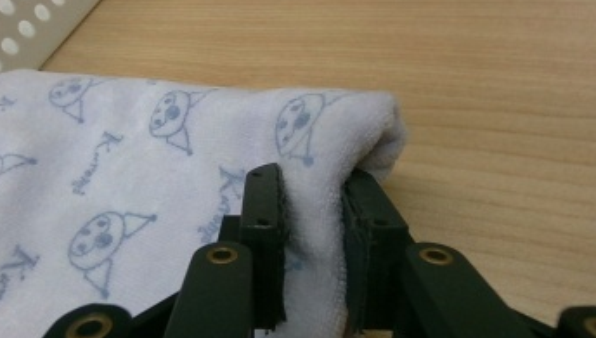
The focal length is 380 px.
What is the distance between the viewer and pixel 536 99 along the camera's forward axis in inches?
5.37

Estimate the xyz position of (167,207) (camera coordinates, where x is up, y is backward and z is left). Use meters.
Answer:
(-0.010, -0.098, 0.035)

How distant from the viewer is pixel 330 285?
0.081 m

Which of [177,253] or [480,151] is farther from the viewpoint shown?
[480,151]

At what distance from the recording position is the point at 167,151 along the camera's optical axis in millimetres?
114

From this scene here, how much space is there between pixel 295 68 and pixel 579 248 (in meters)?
0.122

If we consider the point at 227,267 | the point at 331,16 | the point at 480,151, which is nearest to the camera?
the point at 227,267

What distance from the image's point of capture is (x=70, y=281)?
9.0 centimetres

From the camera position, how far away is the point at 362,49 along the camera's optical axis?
0.556 feet

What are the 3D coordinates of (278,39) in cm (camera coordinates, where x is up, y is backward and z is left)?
(6.5, -18.7, 1.0)

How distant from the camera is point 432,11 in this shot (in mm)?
174

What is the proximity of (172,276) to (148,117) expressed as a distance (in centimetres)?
6.6

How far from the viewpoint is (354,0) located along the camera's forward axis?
0.190m

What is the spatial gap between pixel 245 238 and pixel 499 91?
11.7 cm

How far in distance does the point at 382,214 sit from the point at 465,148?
7.1cm

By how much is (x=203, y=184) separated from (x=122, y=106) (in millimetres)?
66

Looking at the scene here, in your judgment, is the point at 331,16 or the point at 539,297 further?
the point at 331,16

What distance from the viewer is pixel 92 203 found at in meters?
0.107

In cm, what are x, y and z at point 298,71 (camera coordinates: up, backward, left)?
(4.4, -17.1, 0.0)

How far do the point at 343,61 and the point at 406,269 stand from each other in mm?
120

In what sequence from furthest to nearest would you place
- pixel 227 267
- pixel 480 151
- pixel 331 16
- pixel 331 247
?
pixel 331 16 → pixel 480 151 → pixel 331 247 → pixel 227 267

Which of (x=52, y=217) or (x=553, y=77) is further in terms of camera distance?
(x=553, y=77)

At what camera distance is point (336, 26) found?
18.2 centimetres
